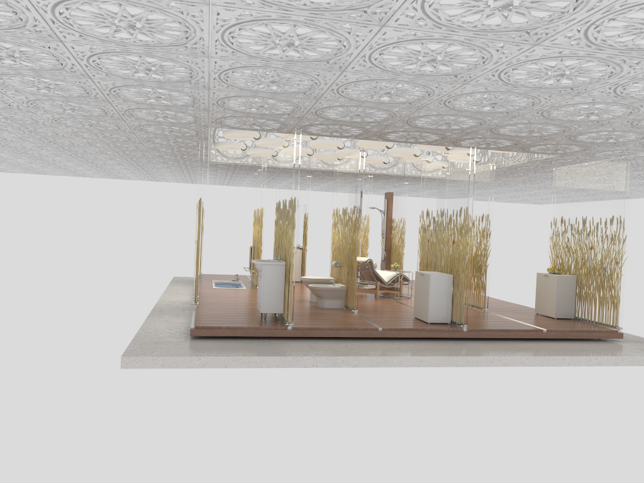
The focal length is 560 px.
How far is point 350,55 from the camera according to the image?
4.77m

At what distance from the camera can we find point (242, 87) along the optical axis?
6.00m

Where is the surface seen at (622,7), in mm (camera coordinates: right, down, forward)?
(1914, -1490, 3547)

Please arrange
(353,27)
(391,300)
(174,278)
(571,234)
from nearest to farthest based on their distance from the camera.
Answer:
(353,27) < (571,234) < (391,300) < (174,278)

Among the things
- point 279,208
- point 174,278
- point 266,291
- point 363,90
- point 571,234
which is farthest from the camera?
point 174,278

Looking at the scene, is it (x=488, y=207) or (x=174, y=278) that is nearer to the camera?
(x=488, y=207)

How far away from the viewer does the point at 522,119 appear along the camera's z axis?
7.00m

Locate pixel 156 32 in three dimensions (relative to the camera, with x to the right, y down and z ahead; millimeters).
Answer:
(-1304, -1652, 4406)

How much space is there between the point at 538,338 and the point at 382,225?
7.12 meters

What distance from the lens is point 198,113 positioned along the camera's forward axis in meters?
7.52

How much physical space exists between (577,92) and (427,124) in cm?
228

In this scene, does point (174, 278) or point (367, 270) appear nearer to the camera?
point (367, 270)

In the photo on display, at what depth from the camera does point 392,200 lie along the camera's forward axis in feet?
48.7

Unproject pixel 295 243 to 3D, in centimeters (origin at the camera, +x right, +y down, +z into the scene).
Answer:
(-34, 2, 733)

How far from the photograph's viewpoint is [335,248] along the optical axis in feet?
33.6

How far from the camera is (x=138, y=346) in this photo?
21.4ft

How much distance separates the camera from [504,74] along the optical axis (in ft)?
16.8

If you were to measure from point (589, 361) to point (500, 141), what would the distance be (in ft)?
11.5

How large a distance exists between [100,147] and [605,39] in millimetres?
9908

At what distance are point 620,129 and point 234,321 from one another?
574 centimetres

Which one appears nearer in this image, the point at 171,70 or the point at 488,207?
the point at 171,70

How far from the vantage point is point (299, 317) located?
816 cm

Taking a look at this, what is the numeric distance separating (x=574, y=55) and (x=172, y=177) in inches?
589
